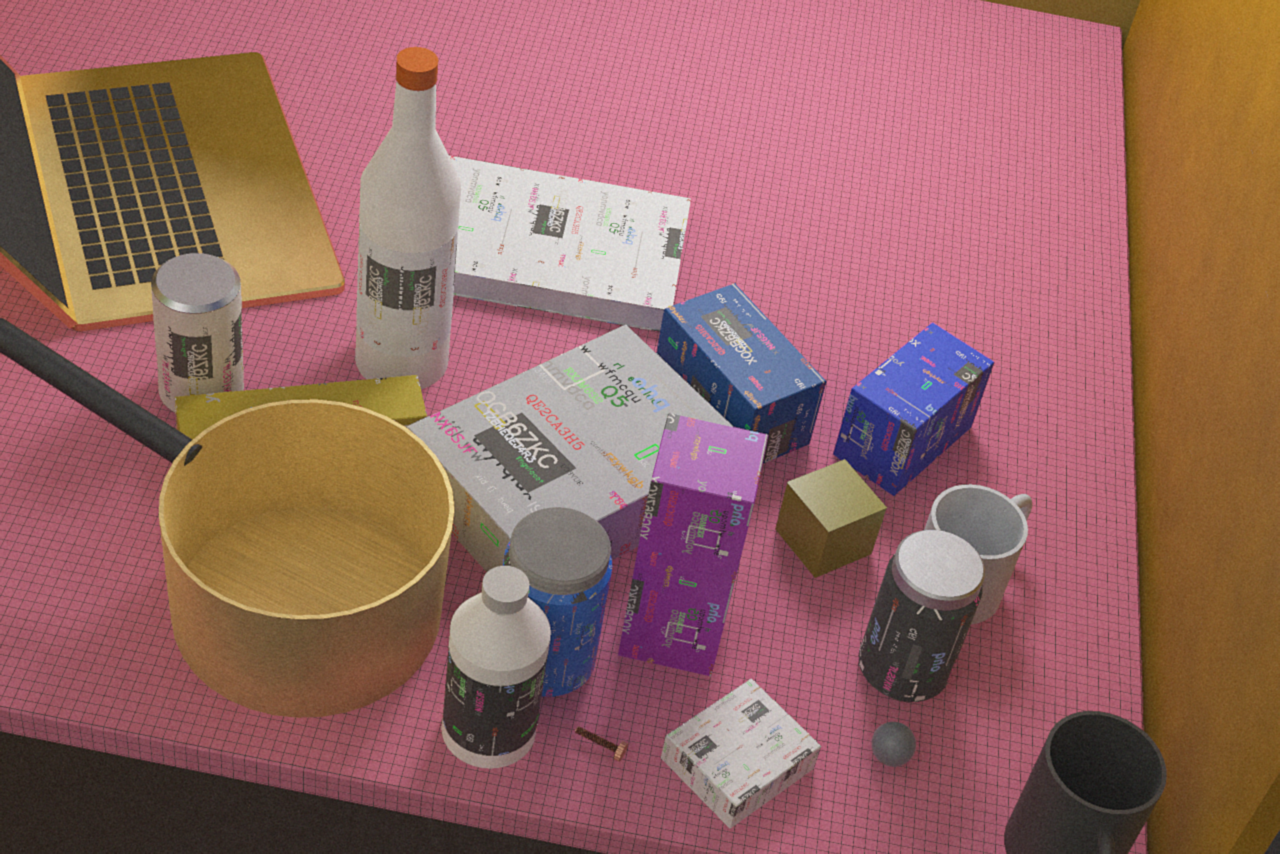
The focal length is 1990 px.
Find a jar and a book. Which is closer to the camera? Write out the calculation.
Jar: at (921, 615), depth ≈ 137.9 cm
Book: at (567, 244), depth ≈ 171.8 cm
Comparison: 137.9 < 171.8
Answer: jar
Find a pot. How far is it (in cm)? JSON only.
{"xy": [288, 542], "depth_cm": 148.2}
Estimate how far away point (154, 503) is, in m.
1.497
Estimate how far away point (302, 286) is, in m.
1.662
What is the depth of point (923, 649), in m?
1.403
